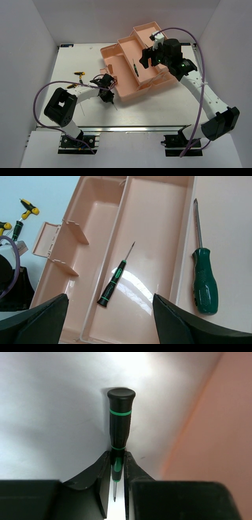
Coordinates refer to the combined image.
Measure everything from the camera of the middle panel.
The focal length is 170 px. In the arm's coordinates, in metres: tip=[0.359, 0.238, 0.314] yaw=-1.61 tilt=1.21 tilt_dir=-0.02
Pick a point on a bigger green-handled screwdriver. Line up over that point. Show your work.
Bigger green-handled screwdriver: pixel (204, 281)
Spot straight below the gripper: (119, 316)
Error right in the picture ~ 0.121 m
Error up in the picture ~ 0.037 m
Picture right, in the arm's axes = (cos(yaw), sin(yaw)) = (cos(-1.61), sin(-1.61)) = (-0.039, -0.999)
Picture up, in the arm's axes = (-sin(yaw), cos(yaw)) = (0.999, -0.039)
Move = error right * picture right + error up * picture up = 0.121 * (-0.039, -0.999) + 0.037 * (0.999, -0.039) = (0.032, -0.122) m
Target = tip + move = (0.359, 0.238) + (0.032, -0.122) = (0.391, 0.116) m
Distance to move = sqrt(0.032**2 + (-0.122)**2) = 0.126 m
Already lined up (within 0.02 m)? 0.126 >= 0.02, so no
